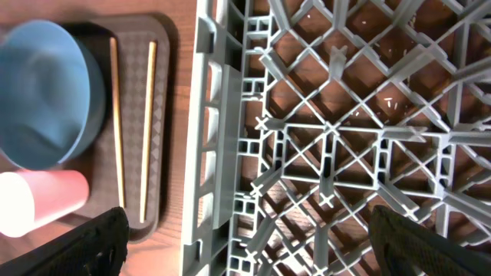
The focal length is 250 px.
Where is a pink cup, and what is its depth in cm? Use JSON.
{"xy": [41, 195], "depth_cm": 29.6}
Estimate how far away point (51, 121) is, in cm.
39.0
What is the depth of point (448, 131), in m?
0.218
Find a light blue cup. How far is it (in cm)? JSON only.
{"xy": [51, 83], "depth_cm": 38.7}
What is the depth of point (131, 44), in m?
0.336
